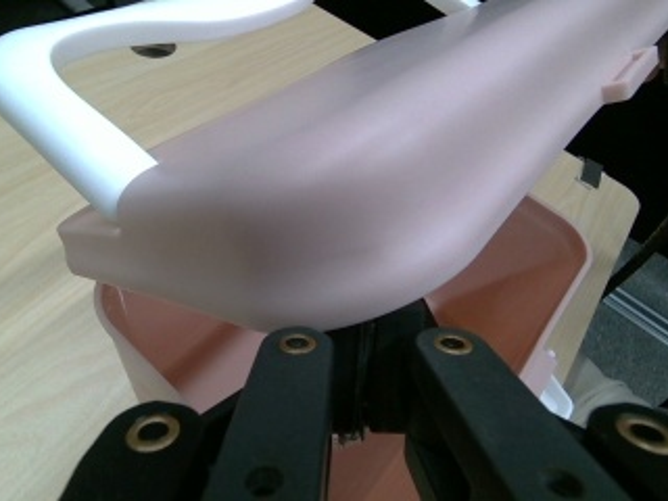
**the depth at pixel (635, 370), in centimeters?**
120.3 centimeters

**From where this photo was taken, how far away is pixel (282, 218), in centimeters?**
7.7 centimeters

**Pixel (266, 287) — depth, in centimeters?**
8.4 centimeters

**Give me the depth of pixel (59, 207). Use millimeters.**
338 millimeters

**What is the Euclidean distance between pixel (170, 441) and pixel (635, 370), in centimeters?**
142.4 centimeters

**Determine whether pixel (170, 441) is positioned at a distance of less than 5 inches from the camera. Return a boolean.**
True

